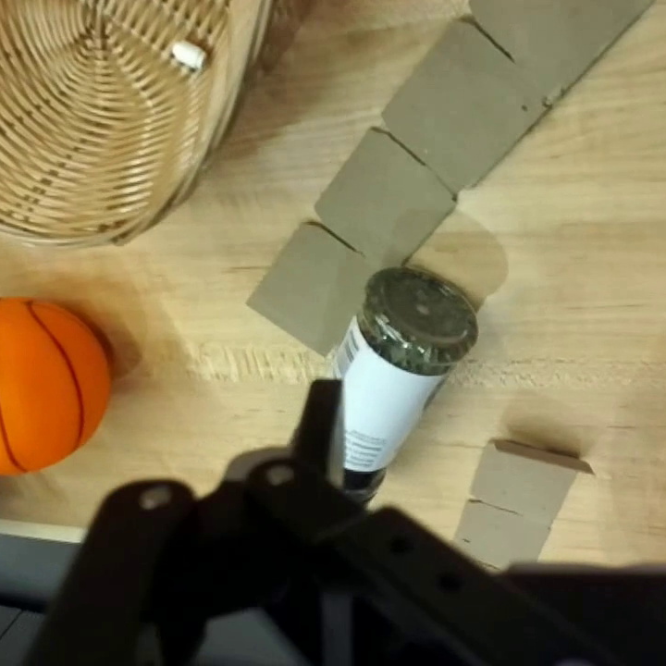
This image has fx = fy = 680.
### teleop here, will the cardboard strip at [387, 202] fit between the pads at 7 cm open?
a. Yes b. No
a. Yes

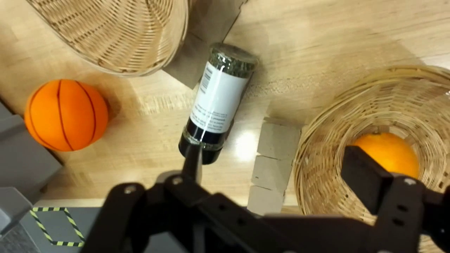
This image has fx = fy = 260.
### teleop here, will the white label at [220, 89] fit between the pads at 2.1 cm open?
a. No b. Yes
a. No

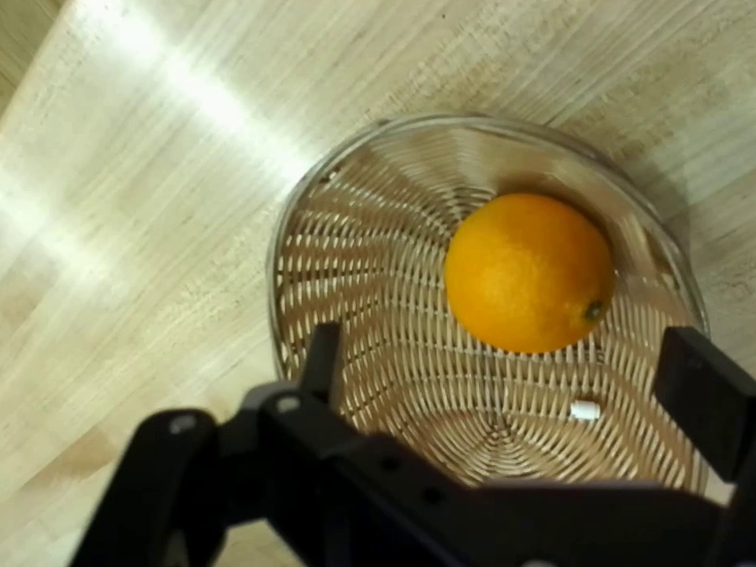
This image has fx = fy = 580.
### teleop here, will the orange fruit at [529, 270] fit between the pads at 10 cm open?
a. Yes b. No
a. Yes

